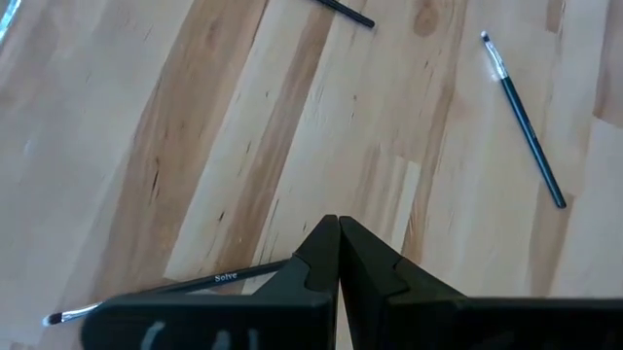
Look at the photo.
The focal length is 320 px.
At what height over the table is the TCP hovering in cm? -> 8.2
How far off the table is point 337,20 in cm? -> 0.0
